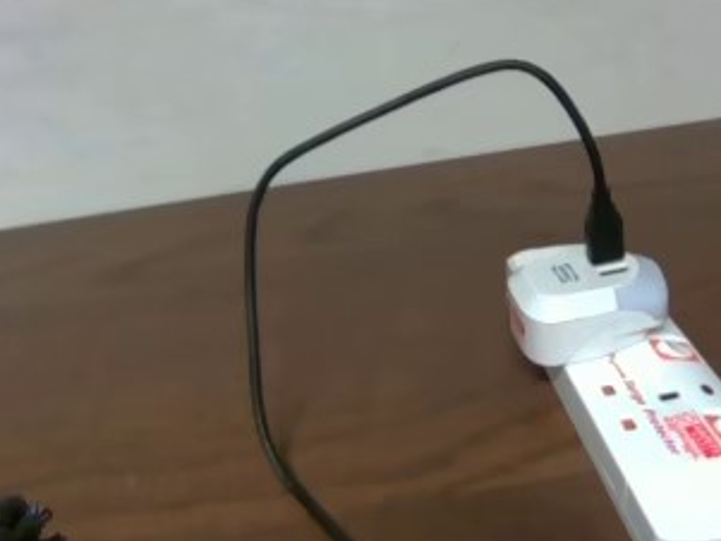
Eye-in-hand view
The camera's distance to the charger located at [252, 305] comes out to 0.448 m.
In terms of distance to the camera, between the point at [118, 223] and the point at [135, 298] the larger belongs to the point at [118, 223].
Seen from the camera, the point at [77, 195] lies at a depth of 0.603 m.
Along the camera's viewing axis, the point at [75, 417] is 0.397 m out.
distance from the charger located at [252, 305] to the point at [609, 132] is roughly 0.338 m
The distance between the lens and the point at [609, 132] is 0.616 m.
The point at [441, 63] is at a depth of 0.576 m.
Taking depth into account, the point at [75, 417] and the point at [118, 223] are 0.224 m apart.
